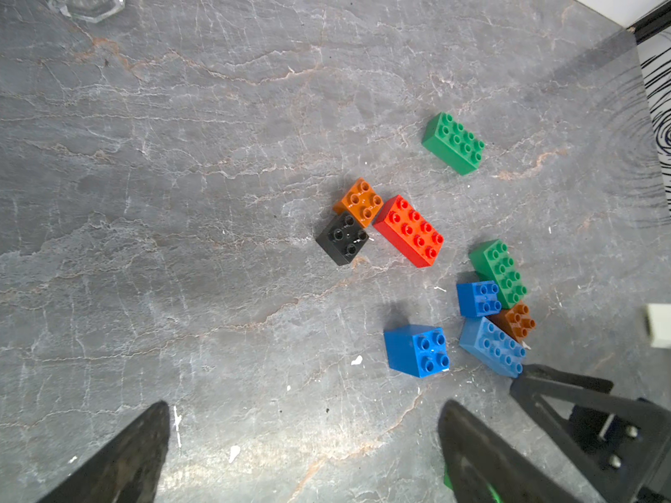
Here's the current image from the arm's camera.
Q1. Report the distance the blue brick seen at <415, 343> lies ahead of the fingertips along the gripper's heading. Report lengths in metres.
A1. 0.108 m

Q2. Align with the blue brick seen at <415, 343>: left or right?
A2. Right

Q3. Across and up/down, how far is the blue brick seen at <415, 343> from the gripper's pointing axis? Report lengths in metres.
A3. 0.090 m right; 0.072 m down

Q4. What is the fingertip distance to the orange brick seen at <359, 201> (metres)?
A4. 0.183 m

